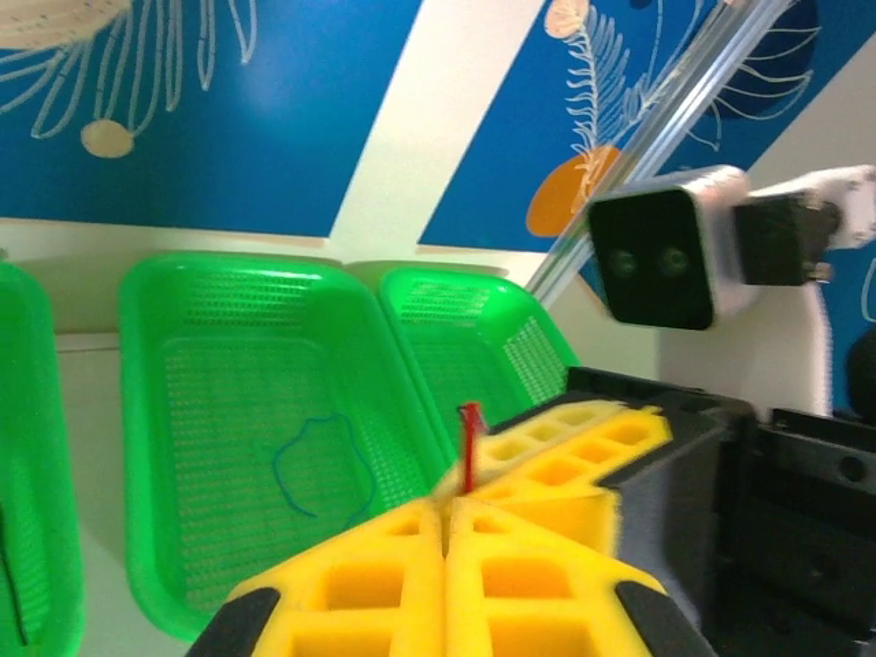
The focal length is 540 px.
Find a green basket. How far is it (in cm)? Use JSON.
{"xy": [219, 370], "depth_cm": 58.5}
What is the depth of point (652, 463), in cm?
11.5
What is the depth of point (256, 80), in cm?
45.5
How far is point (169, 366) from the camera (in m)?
0.560
